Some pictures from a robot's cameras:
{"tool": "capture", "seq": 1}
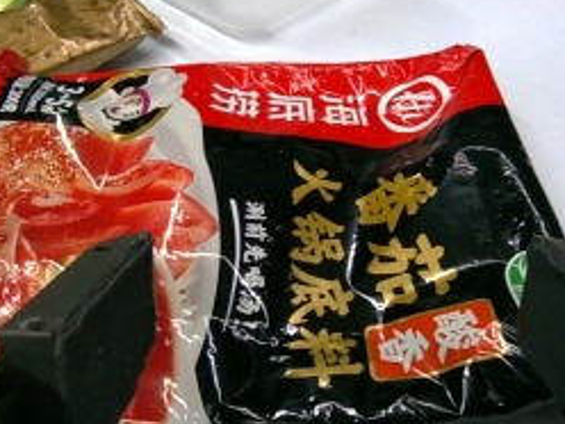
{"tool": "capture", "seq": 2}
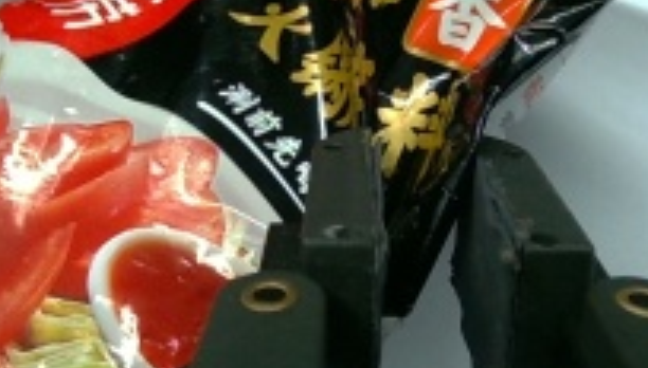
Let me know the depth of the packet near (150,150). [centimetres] about 11.1 cm
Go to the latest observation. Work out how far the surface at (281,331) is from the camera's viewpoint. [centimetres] about 6.5 cm
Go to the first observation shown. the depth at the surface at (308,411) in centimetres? about 11.3 cm
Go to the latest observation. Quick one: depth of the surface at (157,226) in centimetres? about 9.9 cm
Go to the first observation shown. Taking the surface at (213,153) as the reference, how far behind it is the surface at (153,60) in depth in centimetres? about 10.1 cm
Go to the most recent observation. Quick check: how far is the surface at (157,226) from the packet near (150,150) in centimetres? about 1.7 cm
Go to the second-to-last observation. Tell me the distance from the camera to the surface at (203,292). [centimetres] about 13.2 cm
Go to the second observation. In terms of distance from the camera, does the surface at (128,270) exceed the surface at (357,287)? yes
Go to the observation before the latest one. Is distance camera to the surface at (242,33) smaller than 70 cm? yes
